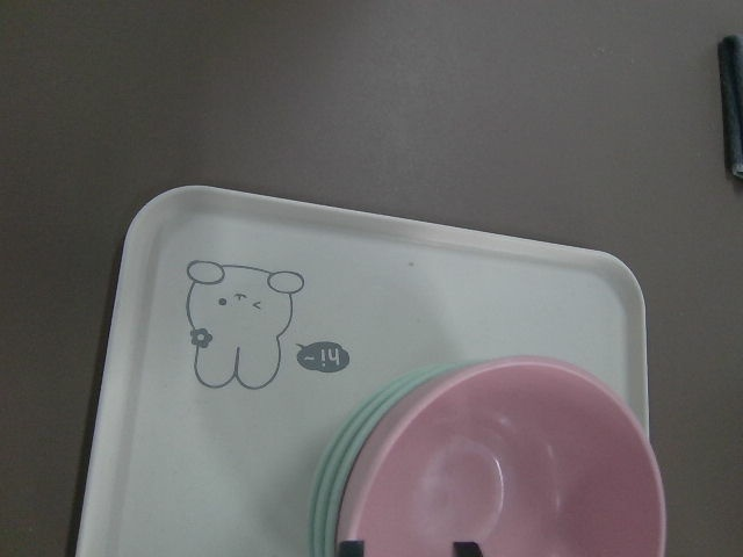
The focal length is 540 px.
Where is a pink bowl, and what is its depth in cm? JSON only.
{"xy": [514, 455], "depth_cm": 26.2}
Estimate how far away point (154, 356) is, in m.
0.265
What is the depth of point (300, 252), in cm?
29.5
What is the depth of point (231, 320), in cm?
27.8
